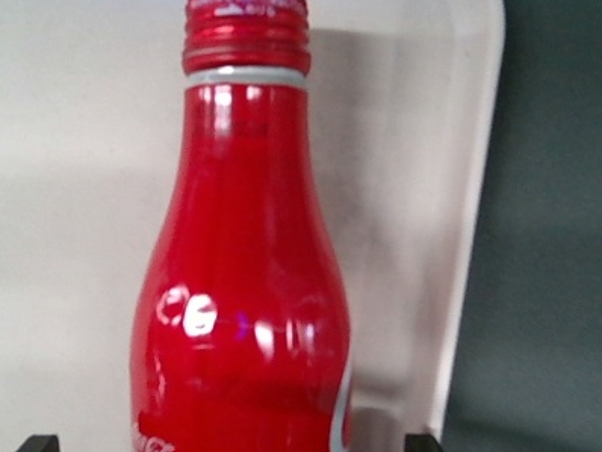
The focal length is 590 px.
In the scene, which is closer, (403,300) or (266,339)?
(266,339)

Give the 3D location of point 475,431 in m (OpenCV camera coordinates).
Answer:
(0.051, 0.060, 0.171)

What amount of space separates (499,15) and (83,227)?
0.13 meters

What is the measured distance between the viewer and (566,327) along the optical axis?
16.7cm

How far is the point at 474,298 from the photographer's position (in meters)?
0.17

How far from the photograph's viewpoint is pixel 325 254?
13.6cm

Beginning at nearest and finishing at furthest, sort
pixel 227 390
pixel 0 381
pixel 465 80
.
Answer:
pixel 227 390
pixel 465 80
pixel 0 381

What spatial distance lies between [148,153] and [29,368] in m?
0.08

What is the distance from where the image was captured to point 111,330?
0.587 feet

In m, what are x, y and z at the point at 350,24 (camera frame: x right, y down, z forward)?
(0.013, -0.056, 0.165)

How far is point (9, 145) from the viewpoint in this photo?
0.578 feet

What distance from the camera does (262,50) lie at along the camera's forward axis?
0.422 ft

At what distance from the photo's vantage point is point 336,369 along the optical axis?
13.1 centimetres

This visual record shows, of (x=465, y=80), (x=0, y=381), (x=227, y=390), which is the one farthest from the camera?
(x=0, y=381)

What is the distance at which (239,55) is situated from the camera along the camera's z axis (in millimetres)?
128

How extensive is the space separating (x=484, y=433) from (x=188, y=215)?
0.11m

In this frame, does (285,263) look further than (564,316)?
No

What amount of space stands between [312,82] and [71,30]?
7.4 cm

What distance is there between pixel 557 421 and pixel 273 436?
0.300ft

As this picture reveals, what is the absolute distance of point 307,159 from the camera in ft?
0.46

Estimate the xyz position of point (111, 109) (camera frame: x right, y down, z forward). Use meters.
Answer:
(-0.057, -0.035, 0.172)
